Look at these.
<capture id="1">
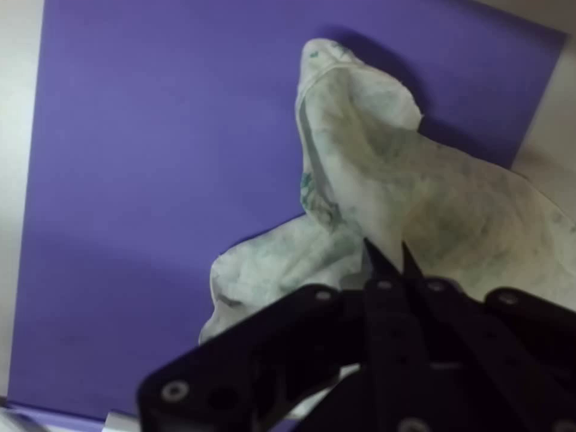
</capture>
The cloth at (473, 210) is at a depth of 20.1 cm.
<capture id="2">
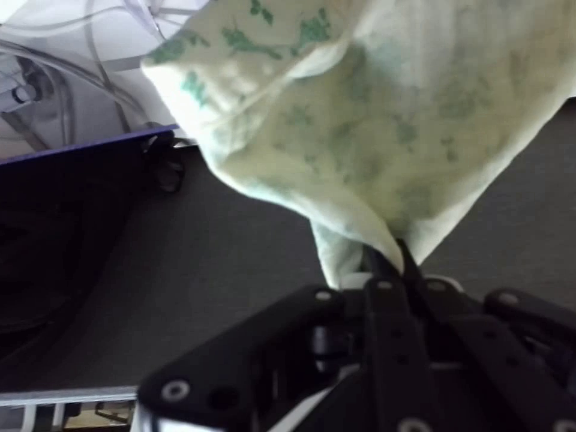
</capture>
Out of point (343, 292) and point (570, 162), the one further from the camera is point (570, 162).
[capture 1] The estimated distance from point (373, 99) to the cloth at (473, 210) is 7.1 cm.
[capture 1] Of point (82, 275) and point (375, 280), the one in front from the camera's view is point (375, 280).
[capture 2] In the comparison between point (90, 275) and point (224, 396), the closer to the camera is point (224, 396).
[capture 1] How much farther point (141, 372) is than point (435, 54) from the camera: 6.3 cm.
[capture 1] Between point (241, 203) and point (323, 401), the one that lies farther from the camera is point (241, 203).
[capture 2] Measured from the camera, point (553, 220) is 57.7 cm away.
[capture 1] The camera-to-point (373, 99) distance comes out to 21.1 cm.
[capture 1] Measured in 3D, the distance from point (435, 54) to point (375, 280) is 15.3 cm.
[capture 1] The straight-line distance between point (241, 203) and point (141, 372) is 13.4 cm.
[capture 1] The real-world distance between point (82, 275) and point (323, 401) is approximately 22.7 cm.
